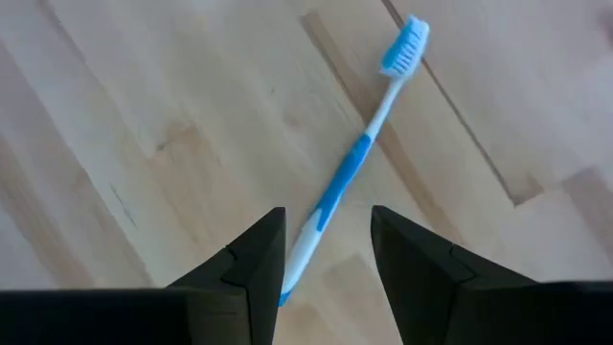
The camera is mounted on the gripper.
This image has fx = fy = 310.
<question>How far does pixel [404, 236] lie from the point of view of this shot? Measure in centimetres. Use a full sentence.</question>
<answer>The image puts pixel [404, 236] at a depth of 8.5cm.</answer>
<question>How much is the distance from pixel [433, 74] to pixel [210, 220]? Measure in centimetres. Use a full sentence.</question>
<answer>The vector from pixel [433, 74] to pixel [210, 220] has a length of 15.9cm.</answer>
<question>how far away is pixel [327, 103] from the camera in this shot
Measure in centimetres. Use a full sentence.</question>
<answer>The range from the camera to pixel [327, 103] is 18.0cm.</answer>
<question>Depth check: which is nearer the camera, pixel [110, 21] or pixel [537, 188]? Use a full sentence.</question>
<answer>The nearer to the camera, of pixel [110, 21] and pixel [537, 188], is pixel [537, 188].</answer>
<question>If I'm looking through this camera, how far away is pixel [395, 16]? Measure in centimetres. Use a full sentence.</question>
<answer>Pixel [395, 16] appears at a camera distance of 16.9cm.</answer>
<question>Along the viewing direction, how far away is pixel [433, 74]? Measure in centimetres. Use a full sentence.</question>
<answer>The z-distance from the camera to pixel [433, 74] is 16.8cm.</answer>
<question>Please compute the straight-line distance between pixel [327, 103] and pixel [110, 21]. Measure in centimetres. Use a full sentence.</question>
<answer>A straight line from pixel [327, 103] to pixel [110, 21] would be 15.2cm long.</answer>
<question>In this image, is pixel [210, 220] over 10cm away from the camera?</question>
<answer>Yes</answer>
